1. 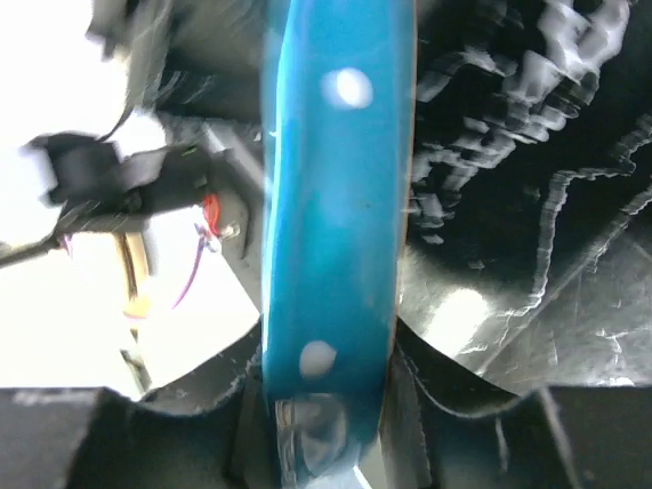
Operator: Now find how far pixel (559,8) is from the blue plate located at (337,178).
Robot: They're about 126 millimetres apart.
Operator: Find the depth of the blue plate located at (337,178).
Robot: Close to 84 millimetres.
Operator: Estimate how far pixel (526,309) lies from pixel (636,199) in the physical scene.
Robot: ~67 millimetres
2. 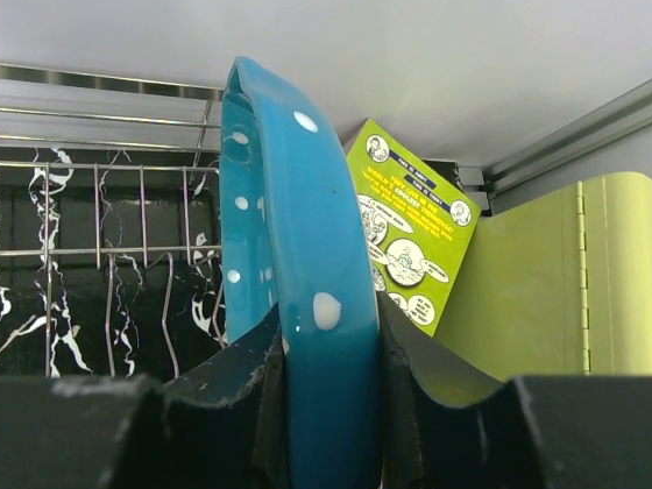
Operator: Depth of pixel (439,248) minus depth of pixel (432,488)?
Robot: Close to 308 millimetres.
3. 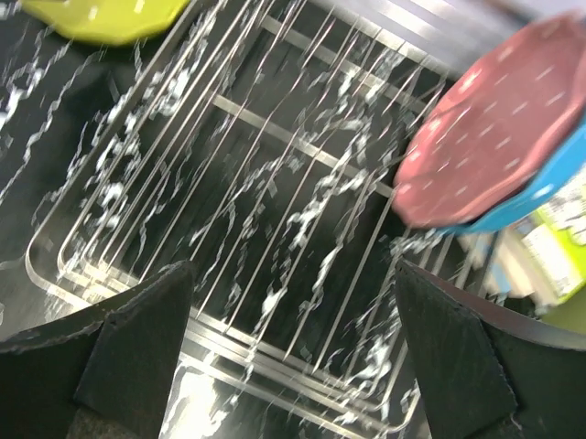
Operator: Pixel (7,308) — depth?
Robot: Somewhere near 321 millimetres.
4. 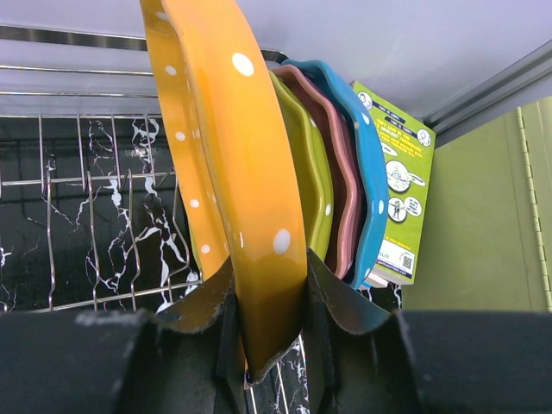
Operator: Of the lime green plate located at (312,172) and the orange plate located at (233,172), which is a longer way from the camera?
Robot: Farther: the lime green plate
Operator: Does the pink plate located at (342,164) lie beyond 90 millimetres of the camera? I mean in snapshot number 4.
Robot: Yes.
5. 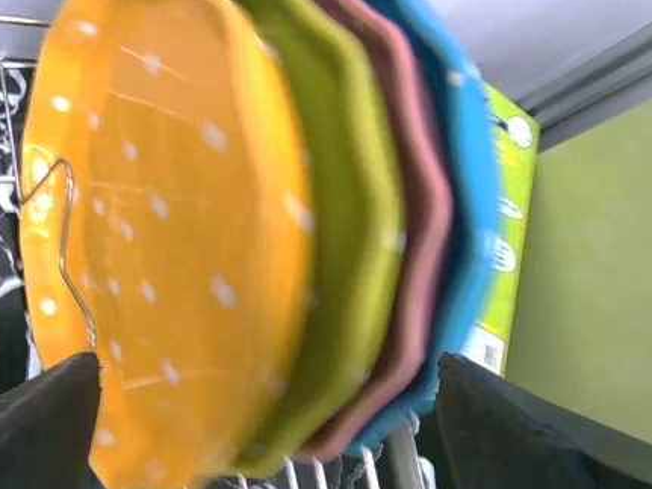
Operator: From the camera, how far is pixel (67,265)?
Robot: 265 millimetres from the camera.
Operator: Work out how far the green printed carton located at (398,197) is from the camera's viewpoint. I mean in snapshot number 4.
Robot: Looks like 372 millimetres.
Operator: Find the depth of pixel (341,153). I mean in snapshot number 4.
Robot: The depth is 192 millimetres.
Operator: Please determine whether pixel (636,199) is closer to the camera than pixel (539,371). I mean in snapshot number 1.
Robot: Yes.
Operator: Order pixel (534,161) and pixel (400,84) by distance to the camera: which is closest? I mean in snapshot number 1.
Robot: Pixel (400,84) is in front.
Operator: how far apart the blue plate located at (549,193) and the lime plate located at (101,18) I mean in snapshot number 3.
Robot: About 441 millimetres apart.
